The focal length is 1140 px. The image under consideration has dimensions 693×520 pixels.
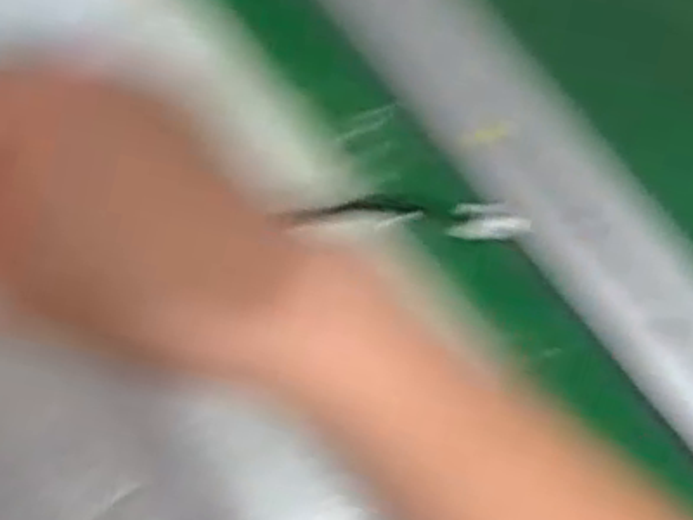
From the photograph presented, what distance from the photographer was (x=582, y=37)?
572 mm

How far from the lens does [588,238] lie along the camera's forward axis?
0.46 metres

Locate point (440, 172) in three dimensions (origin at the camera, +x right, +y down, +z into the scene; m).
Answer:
(0.037, -0.033, 0.451)

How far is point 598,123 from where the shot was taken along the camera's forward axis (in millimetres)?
586

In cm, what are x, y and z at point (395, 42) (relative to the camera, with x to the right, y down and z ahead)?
(2.1, -9.1, 50.2)

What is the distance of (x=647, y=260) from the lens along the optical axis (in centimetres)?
45.1

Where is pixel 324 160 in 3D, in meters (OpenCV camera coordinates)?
(-0.008, -0.038, 0.462)

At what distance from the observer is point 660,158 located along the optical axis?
594 mm

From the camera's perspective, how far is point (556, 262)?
450 mm

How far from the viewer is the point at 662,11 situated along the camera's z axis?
0.57 metres

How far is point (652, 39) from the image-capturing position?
1.892ft

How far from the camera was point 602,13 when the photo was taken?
0.57 metres
